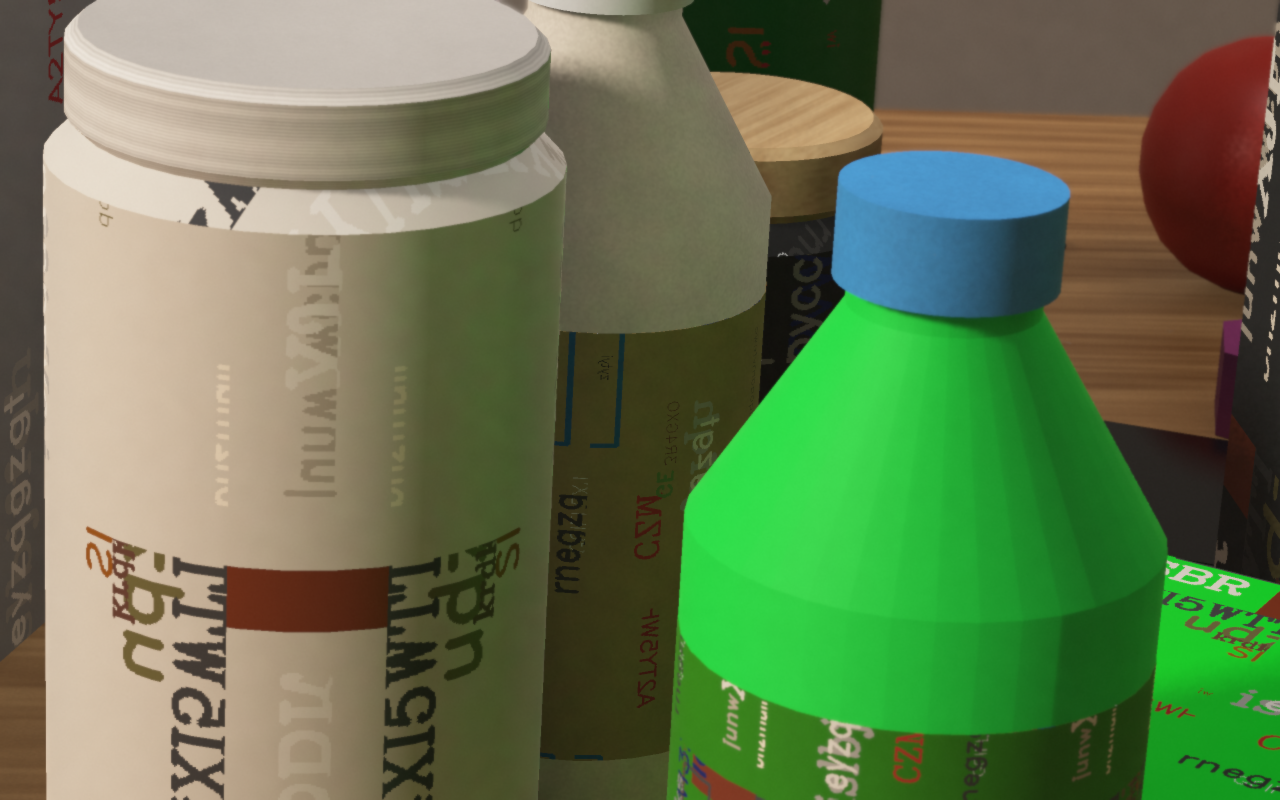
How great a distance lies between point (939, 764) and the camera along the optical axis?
47.0 cm

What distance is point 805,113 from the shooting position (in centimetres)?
71.5

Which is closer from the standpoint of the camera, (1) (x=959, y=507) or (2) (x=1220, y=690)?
(1) (x=959, y=507)

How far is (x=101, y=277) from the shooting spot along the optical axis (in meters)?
0.54

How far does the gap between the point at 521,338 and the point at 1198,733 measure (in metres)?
0.12

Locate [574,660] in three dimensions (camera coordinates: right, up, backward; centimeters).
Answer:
(-1.1, -4.4, -62.7)

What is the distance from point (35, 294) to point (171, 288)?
16.3 cm

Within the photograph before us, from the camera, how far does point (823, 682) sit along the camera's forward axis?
1.541 ft

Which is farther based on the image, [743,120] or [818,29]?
[818,29]

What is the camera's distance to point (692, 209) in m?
0.61

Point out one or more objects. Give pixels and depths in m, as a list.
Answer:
- bottle (923, 529): 0.465 m

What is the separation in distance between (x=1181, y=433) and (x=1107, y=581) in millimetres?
353

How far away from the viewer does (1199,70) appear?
92.3 centimetres

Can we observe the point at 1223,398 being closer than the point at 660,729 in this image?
No

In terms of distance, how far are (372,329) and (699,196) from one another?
9.6 centimetres

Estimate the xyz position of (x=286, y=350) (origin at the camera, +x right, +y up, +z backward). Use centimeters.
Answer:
(-5.1, 0.7, -52.7)

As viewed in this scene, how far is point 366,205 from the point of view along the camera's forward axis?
20.68 inches

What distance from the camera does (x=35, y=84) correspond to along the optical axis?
2.201ft
